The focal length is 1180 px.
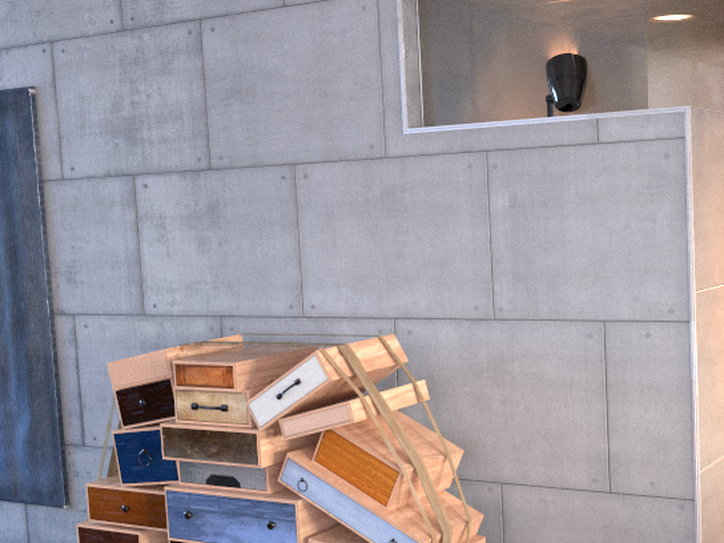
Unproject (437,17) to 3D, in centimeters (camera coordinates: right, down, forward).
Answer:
(32, -107, 505)

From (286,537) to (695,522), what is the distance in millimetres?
1595

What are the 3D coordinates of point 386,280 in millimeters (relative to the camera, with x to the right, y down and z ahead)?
(109, 39, 5175)

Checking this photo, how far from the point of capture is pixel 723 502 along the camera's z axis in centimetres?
466

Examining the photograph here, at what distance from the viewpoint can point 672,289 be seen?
4.41m

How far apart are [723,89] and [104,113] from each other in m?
3.02

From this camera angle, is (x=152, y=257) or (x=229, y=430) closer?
(x=229, y=430)

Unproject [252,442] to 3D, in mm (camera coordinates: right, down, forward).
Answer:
(-424, 668, 4652)

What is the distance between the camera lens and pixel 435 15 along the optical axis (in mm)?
5055

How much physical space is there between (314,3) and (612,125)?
5.03ft

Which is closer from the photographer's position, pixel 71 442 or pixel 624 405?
pixel 624 405

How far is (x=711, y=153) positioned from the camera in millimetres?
4545

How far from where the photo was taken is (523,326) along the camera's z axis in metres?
4.80

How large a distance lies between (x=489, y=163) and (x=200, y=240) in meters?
1.63

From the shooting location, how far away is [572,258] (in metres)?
4.64

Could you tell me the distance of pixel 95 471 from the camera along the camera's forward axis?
6348 millimetres

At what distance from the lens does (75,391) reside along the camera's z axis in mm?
6383

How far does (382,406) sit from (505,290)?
2.49 feet

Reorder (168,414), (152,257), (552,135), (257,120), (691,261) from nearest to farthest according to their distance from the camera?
(691,261)
(552,135)
(168,414)
(257,120)
(152,257)

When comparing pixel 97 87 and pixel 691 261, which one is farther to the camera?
pixel 97 87

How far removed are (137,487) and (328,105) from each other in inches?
73.1

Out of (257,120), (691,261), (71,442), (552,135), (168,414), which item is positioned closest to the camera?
(691,261)

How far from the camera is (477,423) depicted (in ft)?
16.3
